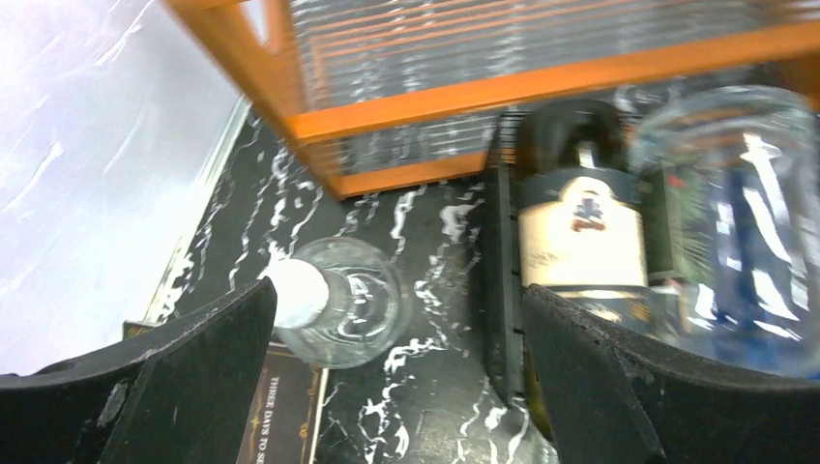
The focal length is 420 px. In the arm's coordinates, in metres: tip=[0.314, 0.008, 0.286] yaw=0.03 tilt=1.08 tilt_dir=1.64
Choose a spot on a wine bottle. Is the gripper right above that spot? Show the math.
Wine bottle: pixel (579, 217)
Spot straight below the gripper: (417, 309)
Offset right in the image ≈ 0.098 m
Offset up in the image ≈ 0.046 m
Image right, in the arm's axes = (cos(yaw), sin(yaw)) = (cos(0.03), sin(0.03)) = (1.000, 0.030)
Image up, in the arm's axes = (-sin(yaw), cos(yaw)) = (-0.030, 1.000)
Move = offset right × image right + offset up × image up = 0.098 × (1.000, 0.030) + 0.046 × (-0.030, 1.000) = (0.097, 0.049) m
Goal = tip + move = (0.314, 0.008) + (0.097, 0.049) = (0.411, 0.057) m
Distance to move = √(0.097² + 0.049²) = 0.109 m
Lined up (within 0.02 m)? 0.109 ≥ 0.02, so no
